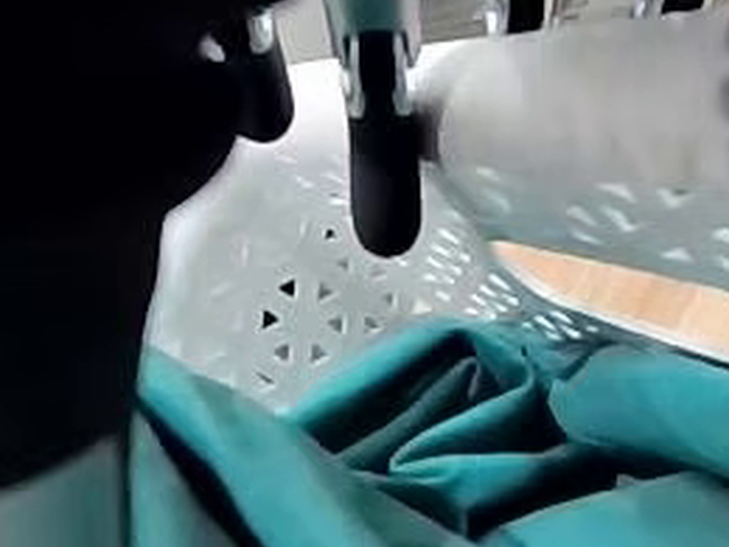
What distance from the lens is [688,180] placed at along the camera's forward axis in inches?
3.96

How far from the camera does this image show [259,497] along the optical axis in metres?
0.144

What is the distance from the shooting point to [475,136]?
14.1 cm

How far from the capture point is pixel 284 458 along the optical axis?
148 millimetres

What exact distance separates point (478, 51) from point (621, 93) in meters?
0.041

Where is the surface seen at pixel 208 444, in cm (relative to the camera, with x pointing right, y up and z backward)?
(-2.6, -2.9, -15.3)

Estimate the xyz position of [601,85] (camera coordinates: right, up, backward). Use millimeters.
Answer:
(31, 25, -113)

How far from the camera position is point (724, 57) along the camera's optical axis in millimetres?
94

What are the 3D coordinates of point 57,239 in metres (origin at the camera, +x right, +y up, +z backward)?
(-0.019, 0.002, -0.060)

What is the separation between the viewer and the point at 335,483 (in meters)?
0.145

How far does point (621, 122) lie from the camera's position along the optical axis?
0.109 m

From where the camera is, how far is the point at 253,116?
16.4 cm

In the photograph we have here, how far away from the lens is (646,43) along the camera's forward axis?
10.7 centimetres
